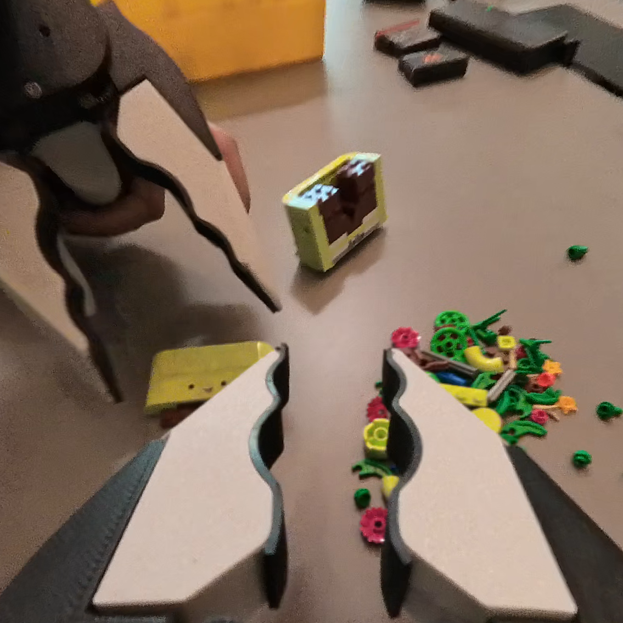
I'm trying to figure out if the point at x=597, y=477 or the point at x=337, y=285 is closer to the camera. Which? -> The point at x=597, y=477
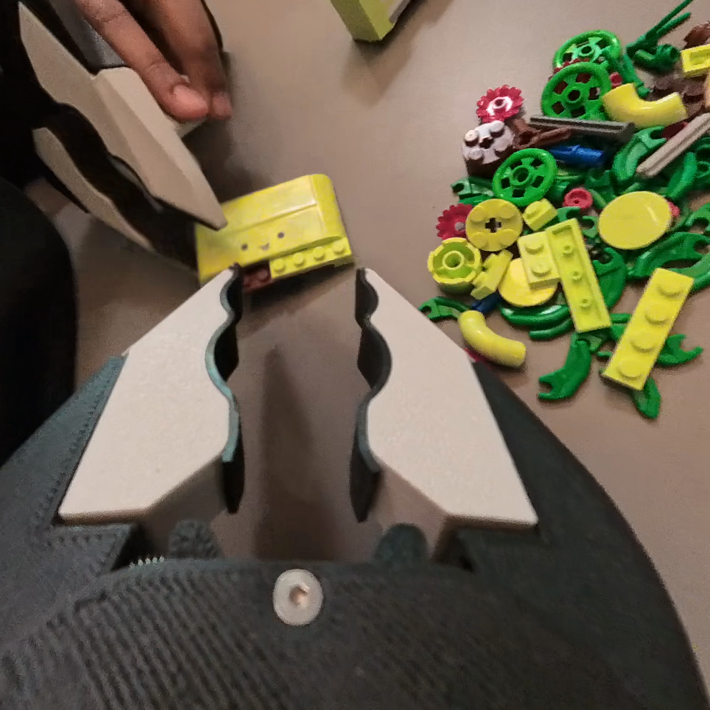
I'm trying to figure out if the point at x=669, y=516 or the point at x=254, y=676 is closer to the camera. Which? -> The point at x=254, y=676
